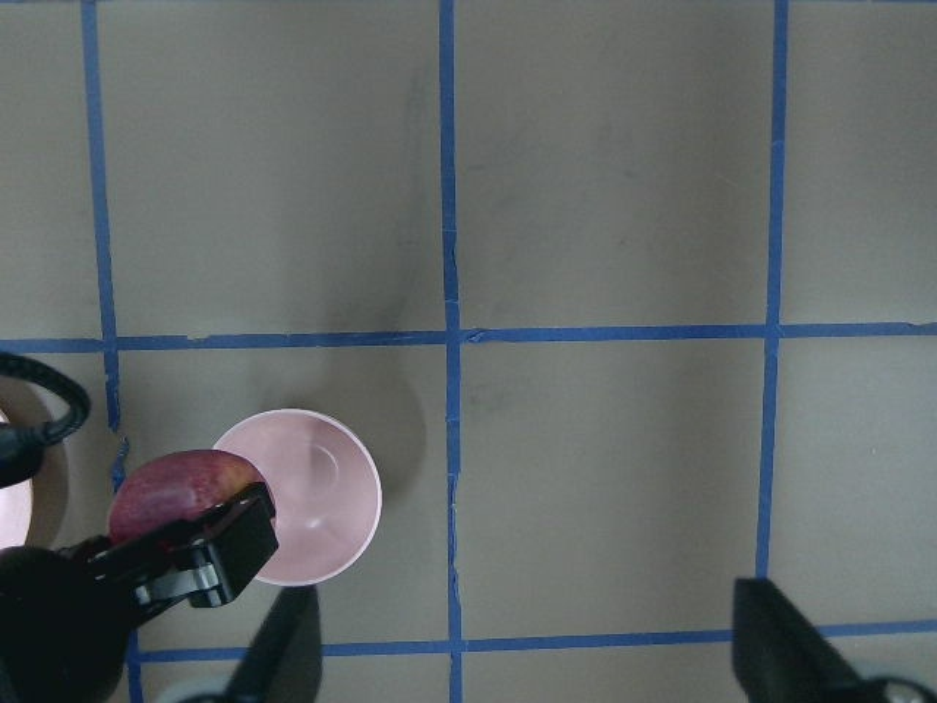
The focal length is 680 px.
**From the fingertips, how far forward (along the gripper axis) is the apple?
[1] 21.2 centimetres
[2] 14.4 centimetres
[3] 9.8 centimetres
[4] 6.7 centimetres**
[2] 14.4 centimetres

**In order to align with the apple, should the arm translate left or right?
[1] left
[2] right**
[1] left

